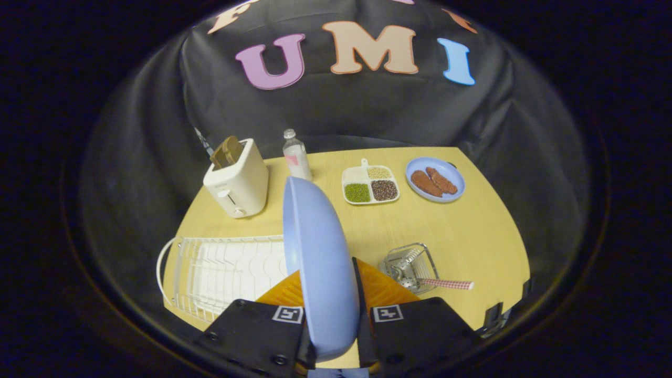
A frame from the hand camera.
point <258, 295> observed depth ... 291 mm
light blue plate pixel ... <315, 252>
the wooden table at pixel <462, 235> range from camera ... 360 mm
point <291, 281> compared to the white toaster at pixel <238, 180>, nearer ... point <291, 281>
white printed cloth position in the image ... no white printed cloth in this image
